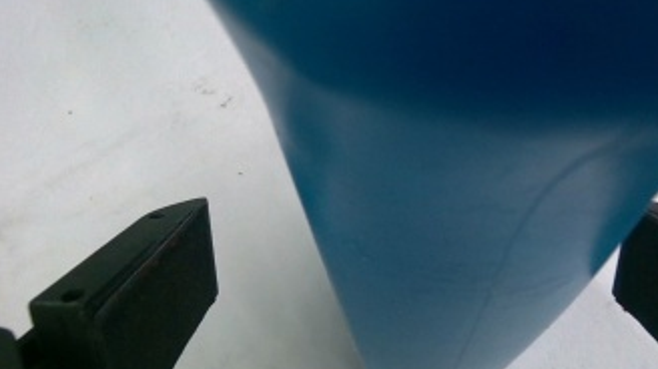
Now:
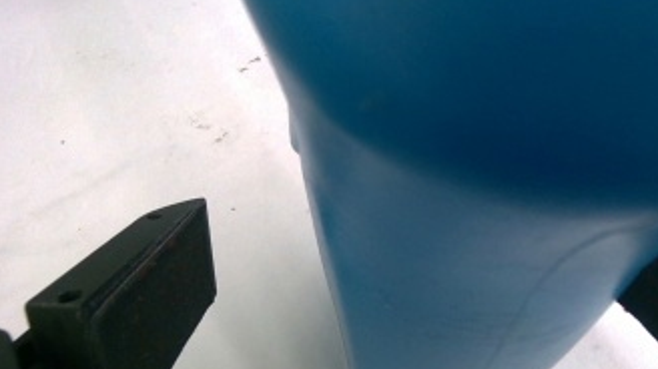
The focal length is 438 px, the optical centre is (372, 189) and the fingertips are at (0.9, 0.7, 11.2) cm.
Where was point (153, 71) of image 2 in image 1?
[155, 37]
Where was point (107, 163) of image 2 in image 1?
[114, 132]
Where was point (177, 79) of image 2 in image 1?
[179, 44]
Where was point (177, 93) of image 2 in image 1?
[180, 58]
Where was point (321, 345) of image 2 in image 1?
[330, 307]
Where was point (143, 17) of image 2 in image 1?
out of view
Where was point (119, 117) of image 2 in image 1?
[123, 85]
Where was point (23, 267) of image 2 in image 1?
[40, 236]
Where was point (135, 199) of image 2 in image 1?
[143, 167]
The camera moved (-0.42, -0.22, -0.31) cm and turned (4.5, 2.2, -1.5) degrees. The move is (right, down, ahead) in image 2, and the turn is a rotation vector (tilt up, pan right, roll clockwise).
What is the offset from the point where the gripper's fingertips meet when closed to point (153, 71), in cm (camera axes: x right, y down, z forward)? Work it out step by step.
Same point in image 1: (155, 37)
Lens distortion: small
With the camera's turn undone = (155, 37) rotated by (-4.5, -2.2, 1.5) degrees = (143, 66)
Disparity in x = 143 - 153 = -10 px
Pixels from centre = 143 - 372 = -229 px
Depth = (focal length × move right - pixels from centre × move ahead) / disparity = (438 × (-0.42) - (-229) × (-0.31)) / (-10) = (-183.96 - 70.99) / (-10) = -254.95 / (-10) = 25.5 cm
Right of the camera ≈ -12.9 cm
Down from the camera ≈ -7.0 cm
Offset = (right, down, depth) - fingertips = (-12.9, -7.0, 25.5) - (0.9, 0.7, 11.2) = (-13.8, -7.7, 14.3) cm
Between the fingers? no
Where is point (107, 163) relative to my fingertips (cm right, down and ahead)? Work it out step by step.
Same point in image 1: (114, 132)
Lens distortion: small
With the camera's turn undone = (114, 132) rotated by (-4.5, -2.2, 1.5) degrees = (94, 159)
Disparity in x = 94 - 107 = -13 px
Pixels from centre = 94 - 372 = -278 px
Depth = (focal length × move right - pixels from centre × move ahead) / disparity = (438 × (-0.42) - (-278) × (-0.31)) / (-13) = (-183.96 - 86.18) / (-13) = -270.14 / (-13) = 20.8 cm
Right of the camera = (x - centre x) × depth / focal length = (107 - 372) × 20.8 / 438 = -12.6 cm
Down from the camera = (y - centre y) × depth / focal length = (163 - 189) × 20.8 / 438 = -1.2 cm
Offset = (right, down, depth) - fingertips = (-12.6, -1.2, 20.8) - (0.9, 0.7, 11.2) = (-13.5, -1.9, 9.6) cm
Between the fingers? no
